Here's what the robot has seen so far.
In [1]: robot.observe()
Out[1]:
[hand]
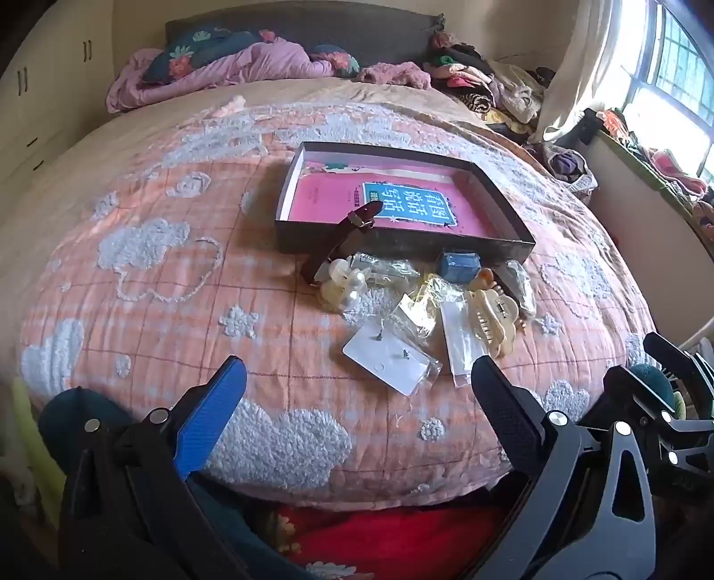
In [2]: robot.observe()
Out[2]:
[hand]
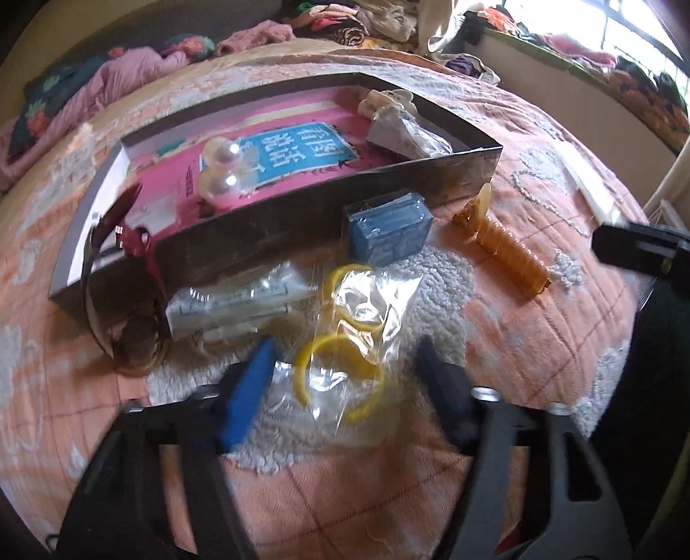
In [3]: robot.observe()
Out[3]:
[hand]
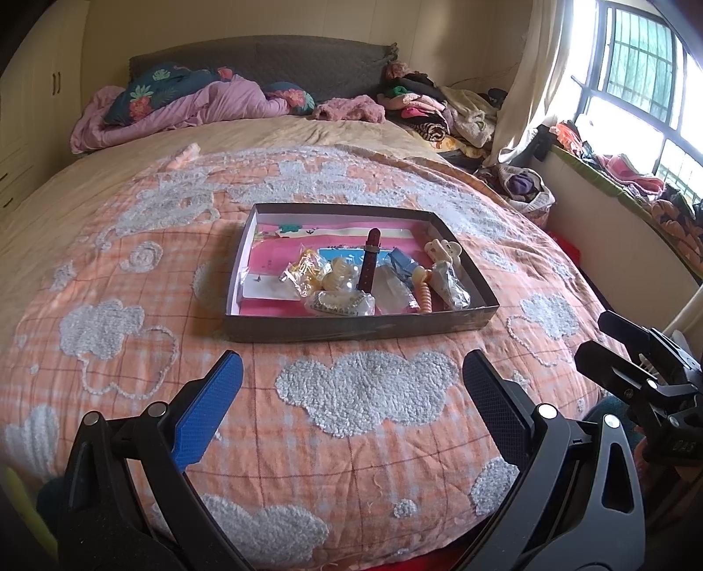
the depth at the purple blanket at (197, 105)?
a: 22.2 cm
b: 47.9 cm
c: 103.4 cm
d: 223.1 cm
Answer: c
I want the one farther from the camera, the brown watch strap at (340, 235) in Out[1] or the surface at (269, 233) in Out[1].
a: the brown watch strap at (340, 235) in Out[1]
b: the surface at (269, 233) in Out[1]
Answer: b
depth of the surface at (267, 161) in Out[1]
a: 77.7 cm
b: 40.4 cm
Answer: b
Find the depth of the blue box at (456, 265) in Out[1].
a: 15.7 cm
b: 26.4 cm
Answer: b
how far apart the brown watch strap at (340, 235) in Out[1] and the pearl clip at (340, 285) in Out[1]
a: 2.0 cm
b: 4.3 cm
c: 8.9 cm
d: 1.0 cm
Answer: b
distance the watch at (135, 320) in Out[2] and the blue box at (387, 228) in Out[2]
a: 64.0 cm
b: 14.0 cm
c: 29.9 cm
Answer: b
